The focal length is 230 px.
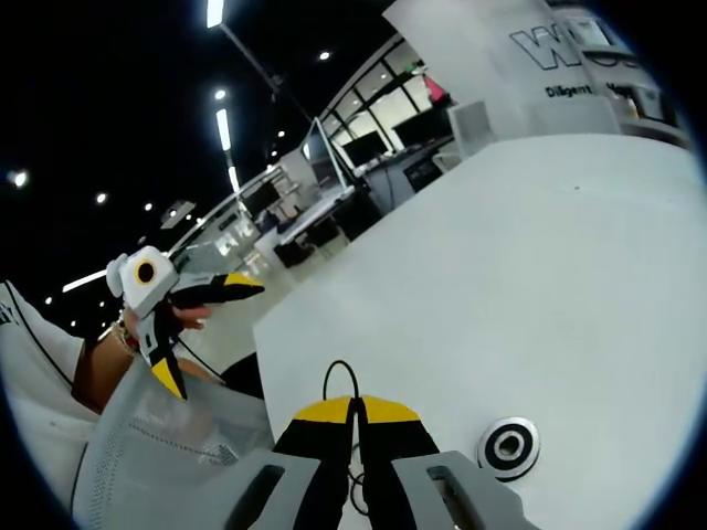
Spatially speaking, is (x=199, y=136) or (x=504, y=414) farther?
(x=199, y=136)

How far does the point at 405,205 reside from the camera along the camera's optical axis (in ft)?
2.08

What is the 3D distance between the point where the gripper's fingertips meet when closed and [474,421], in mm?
93

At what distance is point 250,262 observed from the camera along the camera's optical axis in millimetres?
4720

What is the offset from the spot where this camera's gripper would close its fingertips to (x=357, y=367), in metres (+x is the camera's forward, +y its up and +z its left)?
(0.122, -0.033, 0.003)

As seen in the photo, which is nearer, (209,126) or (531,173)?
(531,173)

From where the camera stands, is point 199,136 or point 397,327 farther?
point 199,136

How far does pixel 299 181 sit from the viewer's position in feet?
15.36

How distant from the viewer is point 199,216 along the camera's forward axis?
456.4 cm

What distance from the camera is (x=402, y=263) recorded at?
0.38 meters

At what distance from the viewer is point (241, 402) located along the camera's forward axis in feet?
0.88

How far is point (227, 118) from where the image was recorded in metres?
2.08

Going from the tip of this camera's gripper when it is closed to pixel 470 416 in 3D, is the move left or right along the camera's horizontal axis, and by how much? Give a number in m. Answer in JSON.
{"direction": "right", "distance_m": 0.081}

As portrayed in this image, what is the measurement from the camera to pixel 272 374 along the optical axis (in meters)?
0.32

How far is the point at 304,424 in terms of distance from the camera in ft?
0.23

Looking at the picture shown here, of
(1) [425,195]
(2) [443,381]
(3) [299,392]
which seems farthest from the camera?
(1) [425,195]

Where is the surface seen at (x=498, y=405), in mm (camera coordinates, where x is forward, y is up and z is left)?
(131, -92, -105)

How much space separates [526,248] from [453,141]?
2.18m

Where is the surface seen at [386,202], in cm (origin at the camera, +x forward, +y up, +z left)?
(221.2, 78.6, -29.5)

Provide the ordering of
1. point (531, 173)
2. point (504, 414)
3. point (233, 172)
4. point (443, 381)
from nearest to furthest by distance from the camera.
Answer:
point (504, 414)
point (443, 381)
point (531, 173)
point (233, 172)

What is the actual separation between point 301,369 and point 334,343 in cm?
5.9

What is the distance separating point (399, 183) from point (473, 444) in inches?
85.73

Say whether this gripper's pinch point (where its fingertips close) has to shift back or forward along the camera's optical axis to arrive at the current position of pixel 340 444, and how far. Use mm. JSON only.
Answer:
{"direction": "back", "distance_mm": 64}

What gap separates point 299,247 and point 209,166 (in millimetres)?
2415

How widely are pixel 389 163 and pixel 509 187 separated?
1871 mm

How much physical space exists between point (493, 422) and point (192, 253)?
233.67 inches

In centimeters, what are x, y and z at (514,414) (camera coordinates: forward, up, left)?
(11.8, -9.4, -11.2)
